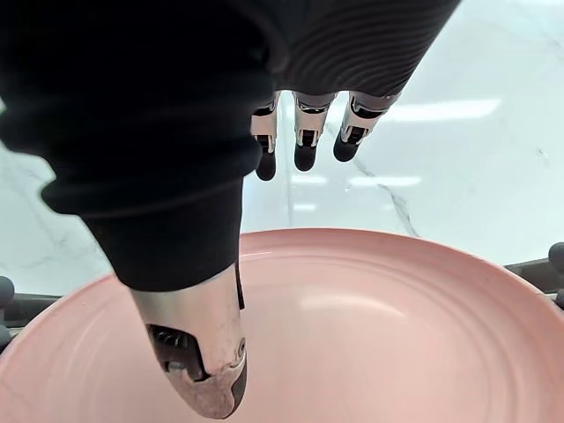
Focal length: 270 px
**what depth is pixel <37, 369> at**
0.122m.

**Is the distance from the camera to pixel <405, 195> greater than the distance to pixel <356, 135>?**
Yes.

**Pixel <52, 353> and pixel <552, 270>: which one is nearer to the camera?**
Pixel <52, 353>.

**If I'm looking through this camera, how far away is pixel <163, 365>?**
0.072m.

